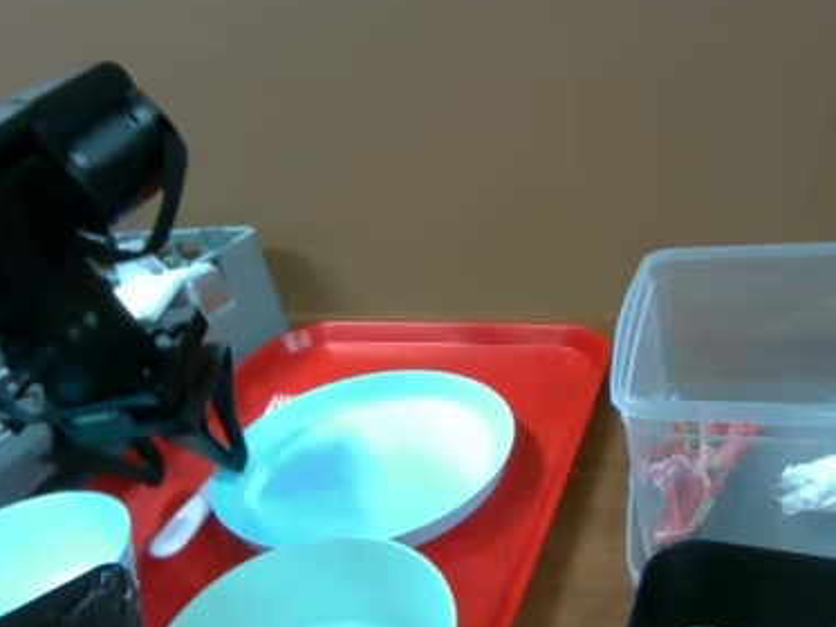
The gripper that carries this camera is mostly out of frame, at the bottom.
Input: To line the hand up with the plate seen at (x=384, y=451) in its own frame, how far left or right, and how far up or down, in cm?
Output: Shift 6.9 cm left and 19.1 cm down.
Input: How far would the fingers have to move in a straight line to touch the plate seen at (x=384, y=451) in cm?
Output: Close to 38.2 cm.
